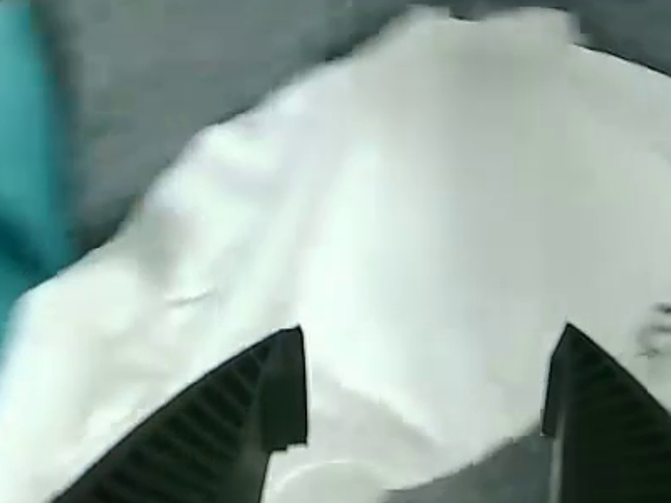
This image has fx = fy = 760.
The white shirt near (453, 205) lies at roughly 24.0 centimetres from the camera.
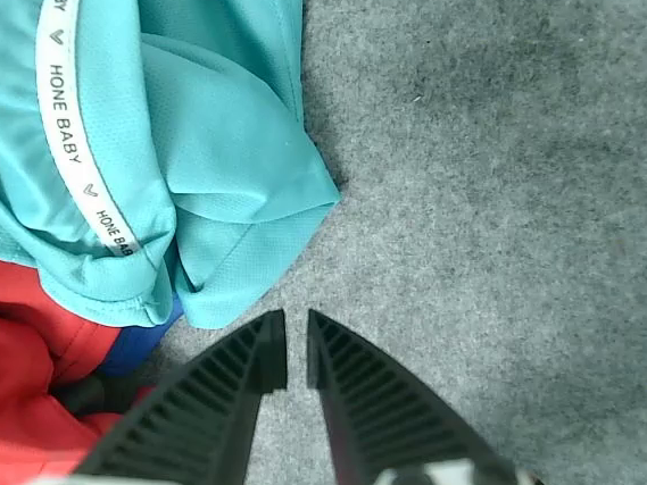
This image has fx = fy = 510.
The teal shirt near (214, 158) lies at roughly 17.4 centimetres from the camera.
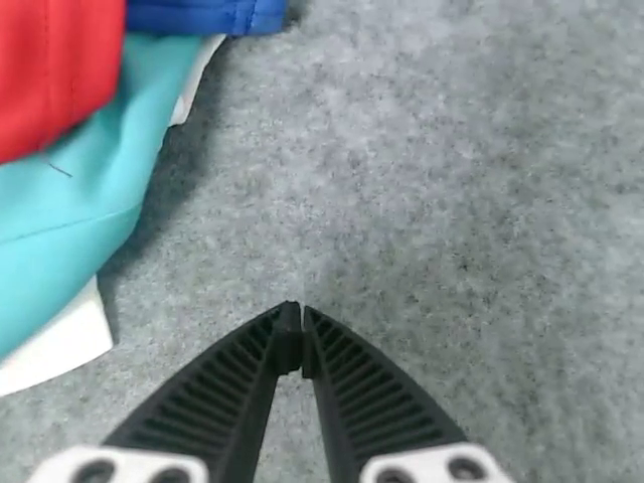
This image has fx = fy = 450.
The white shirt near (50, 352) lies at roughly 14.5 centimetres from the camera.
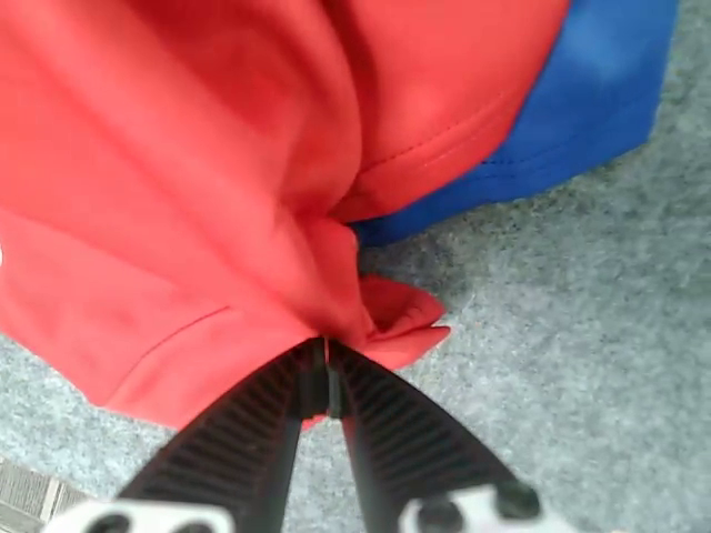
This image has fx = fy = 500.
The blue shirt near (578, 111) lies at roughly 13.5 centimetres from the camera.
